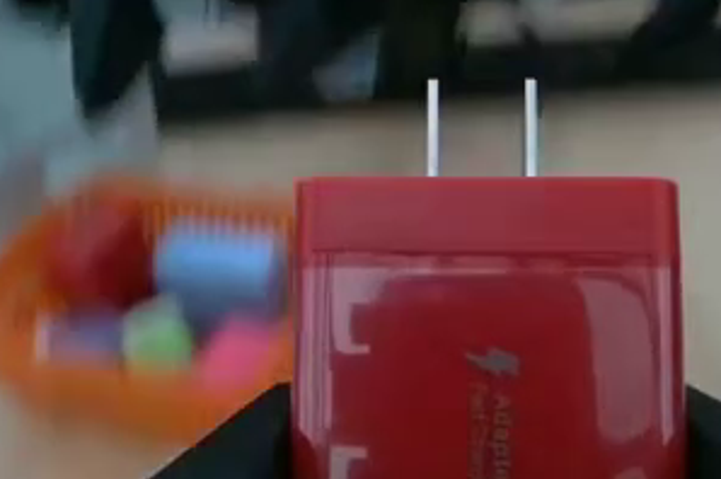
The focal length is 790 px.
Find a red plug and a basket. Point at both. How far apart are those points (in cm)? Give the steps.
Red plug: at (489, 395), depth: about 8.6 cm
Basket: at (151, 400), depth: about 30.0 cm
Gap across the image: about 11.0 cm
Depth gap = 30.0 - 8.6 = 21.4 cm
Straight-line distance = sqrt(gap across the image^2 + depth gap^2) = sqrt(11.0^2 + 21.4^2) = 24.1 cm
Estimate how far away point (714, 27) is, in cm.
53.2
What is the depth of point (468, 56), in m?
0.54
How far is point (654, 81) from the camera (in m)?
0.51
